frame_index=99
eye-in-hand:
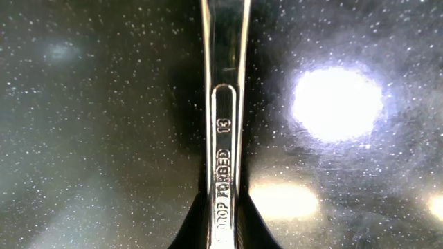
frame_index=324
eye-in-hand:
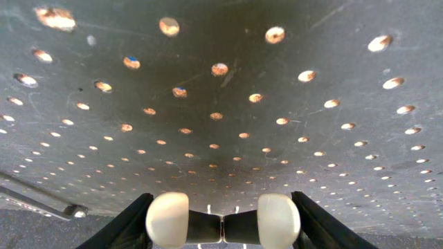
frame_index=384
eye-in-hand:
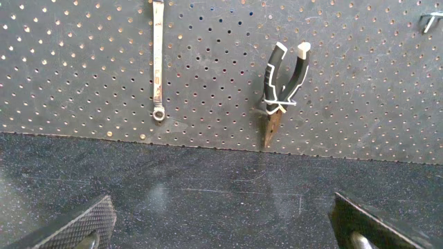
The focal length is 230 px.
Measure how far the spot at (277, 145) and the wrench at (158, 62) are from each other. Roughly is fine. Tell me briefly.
Roughly 23 centimetres.
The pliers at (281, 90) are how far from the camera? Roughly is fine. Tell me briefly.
Approximately 32 centimetres.
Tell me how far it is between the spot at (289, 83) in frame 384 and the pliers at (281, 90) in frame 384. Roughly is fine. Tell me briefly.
approx 2 centimetres
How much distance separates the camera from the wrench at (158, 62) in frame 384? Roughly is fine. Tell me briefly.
Around 31 centimetres.
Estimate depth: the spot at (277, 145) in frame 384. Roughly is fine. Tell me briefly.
38 centimetres.
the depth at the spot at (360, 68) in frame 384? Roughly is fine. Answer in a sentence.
It's 33 centimetres away.
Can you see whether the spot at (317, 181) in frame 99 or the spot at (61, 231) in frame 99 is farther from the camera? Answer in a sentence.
The spot at (61, 231) in frame 99 lies farther out.
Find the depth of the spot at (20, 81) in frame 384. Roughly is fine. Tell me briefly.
32 centimetres, roughly.
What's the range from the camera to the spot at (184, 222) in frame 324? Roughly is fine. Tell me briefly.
8 centimetres, roughly.
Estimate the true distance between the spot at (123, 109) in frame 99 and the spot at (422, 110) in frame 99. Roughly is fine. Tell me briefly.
Somewhere around 10 centimetres.
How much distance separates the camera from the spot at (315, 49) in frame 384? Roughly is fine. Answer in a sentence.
The camera is 31 centimetres from the spot at (315, 49) in frame 384.
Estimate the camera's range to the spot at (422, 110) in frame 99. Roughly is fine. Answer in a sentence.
The camera is 7 centimetres from the spot at (422, 110) in frame 99.
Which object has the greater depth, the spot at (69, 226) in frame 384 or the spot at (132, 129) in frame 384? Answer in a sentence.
The spot at (132, 129) in frame 384 is deeper.
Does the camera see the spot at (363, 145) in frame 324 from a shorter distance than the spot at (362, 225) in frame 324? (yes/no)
Yes.
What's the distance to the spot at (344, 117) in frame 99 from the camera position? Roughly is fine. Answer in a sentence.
Its depth is about 8 centimetres.
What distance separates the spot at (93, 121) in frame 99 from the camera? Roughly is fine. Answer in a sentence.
The camera is 8 centimetres from the spot at (93, 121) in frame 99.
